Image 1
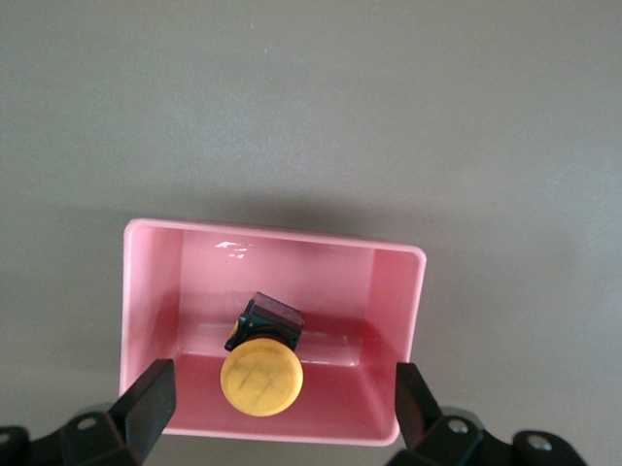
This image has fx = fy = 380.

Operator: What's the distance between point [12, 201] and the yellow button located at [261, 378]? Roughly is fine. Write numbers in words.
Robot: one hundred ninety-five millimetres
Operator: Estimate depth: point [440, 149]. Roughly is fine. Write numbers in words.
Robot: two hundred forty-nine millimetres
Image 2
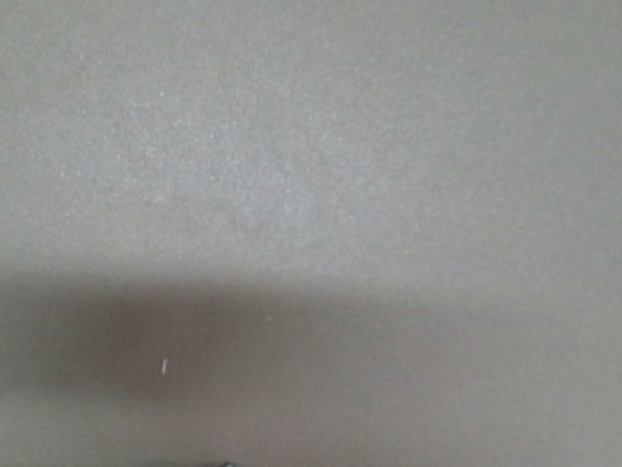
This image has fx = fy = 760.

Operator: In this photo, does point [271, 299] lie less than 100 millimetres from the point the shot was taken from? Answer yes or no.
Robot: no
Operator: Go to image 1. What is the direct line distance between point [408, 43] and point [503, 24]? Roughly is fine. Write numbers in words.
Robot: sixty-three millimetres
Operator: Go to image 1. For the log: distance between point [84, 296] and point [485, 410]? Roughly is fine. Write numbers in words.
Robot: two hundred ninety-six millimetres
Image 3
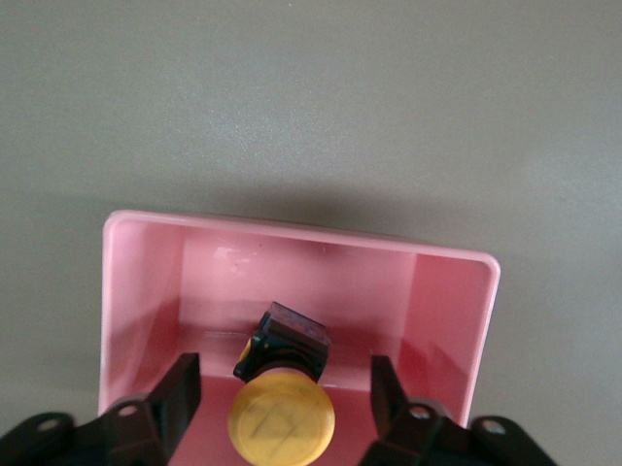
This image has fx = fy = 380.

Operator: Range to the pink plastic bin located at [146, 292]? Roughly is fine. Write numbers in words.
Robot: one hundred sixty-five millimetres
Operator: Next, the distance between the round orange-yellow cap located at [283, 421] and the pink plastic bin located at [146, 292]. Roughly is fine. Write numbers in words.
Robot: eighty-one millimetres
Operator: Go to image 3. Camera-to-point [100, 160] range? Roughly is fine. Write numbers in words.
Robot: one hundred ninety-four millimetres
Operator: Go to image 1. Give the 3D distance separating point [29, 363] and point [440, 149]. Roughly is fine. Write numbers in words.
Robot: three hundred nine millimetres
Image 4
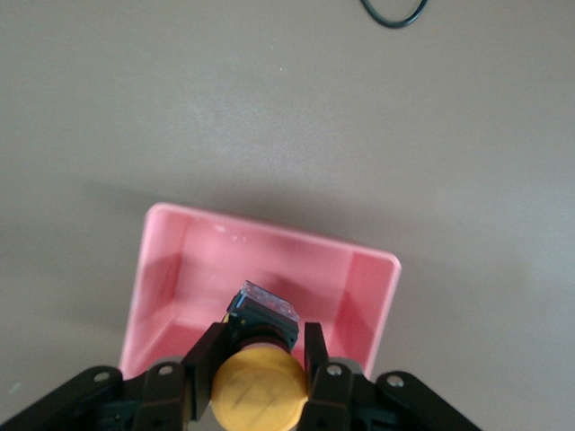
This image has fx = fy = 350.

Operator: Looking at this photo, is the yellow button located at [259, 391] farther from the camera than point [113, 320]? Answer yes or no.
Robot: no
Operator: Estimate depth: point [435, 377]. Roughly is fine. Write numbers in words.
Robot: two hundred ninety-one millimetres
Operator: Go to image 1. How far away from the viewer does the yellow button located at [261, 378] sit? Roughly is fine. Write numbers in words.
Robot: one hundred seventy-seven millimetres
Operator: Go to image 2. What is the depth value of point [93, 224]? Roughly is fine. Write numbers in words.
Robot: two hundred three millimetres
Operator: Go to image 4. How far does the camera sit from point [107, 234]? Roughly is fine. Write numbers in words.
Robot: two hundred fifty-nine millimetres
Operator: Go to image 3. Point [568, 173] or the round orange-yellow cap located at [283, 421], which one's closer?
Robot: the round orange-yellow cap located at [283, 421]
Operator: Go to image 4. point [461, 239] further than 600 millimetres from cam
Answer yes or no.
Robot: no
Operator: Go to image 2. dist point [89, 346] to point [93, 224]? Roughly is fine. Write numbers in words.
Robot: thirty-three millimetres
